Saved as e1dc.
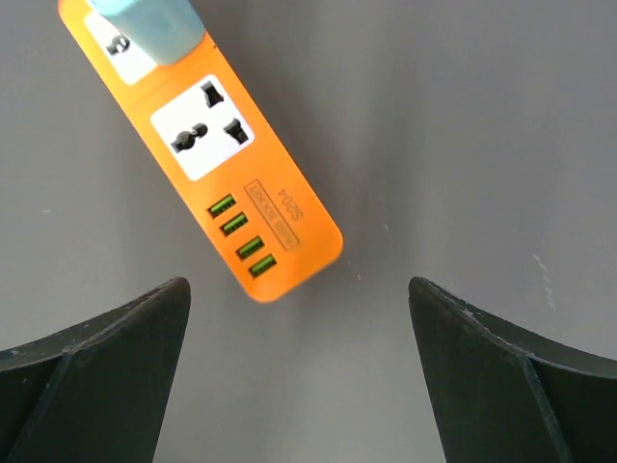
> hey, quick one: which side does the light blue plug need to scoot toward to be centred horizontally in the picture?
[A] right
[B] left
A
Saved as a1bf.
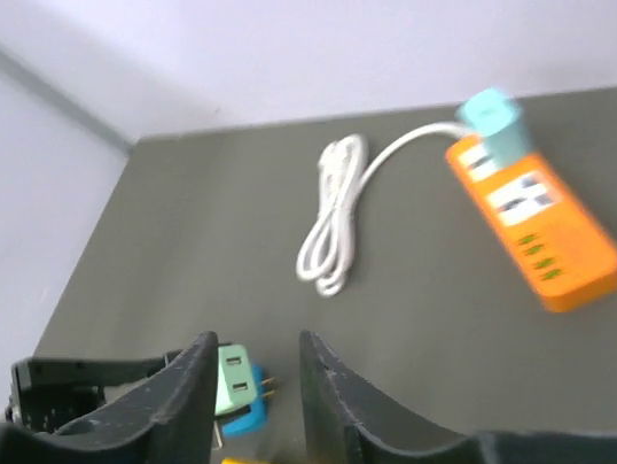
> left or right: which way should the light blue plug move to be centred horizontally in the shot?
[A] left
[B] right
A
